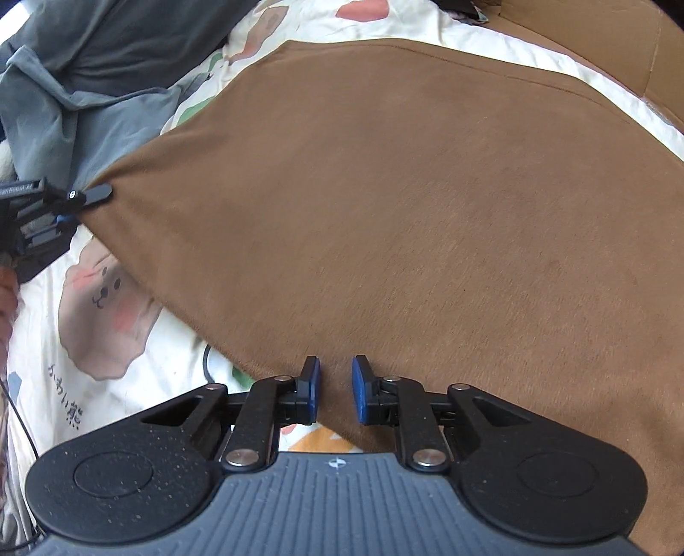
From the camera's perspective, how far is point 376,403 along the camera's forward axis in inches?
3.55

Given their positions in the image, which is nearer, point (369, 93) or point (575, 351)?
point (575, 351)

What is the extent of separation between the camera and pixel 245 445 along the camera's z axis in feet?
0.19

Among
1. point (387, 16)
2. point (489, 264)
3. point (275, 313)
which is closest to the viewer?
point (489, 264)

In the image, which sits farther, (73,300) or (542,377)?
(73,300)

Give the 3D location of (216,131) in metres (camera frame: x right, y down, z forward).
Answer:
(-0.124, -0.157, 0.278)

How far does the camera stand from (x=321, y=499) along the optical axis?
0.145 feet

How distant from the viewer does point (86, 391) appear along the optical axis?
210 millimetres

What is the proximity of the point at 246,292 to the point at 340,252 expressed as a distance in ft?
0.22

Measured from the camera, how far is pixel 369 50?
27.1cm

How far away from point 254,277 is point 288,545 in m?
0.18

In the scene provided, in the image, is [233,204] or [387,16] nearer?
[233,204]

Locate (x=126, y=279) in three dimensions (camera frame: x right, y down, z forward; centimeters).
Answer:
(-20.0, -0.7, 25.2)

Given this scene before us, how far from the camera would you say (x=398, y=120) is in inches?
8.85

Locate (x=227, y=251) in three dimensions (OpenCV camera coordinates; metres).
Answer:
(-0.080, -0.026, 0.217)

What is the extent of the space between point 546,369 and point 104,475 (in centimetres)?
17.5

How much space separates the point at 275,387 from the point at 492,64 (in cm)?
32.5

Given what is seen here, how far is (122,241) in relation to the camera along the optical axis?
0.23 metres

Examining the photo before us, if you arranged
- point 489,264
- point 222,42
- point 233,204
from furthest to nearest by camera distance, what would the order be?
point 222,42 → point 233,204 → point 489,264

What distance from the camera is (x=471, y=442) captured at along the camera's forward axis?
0.06 m

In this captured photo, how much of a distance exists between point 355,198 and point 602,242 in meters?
0.17

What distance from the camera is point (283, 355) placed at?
0.575 ft

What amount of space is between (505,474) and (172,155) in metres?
0.33
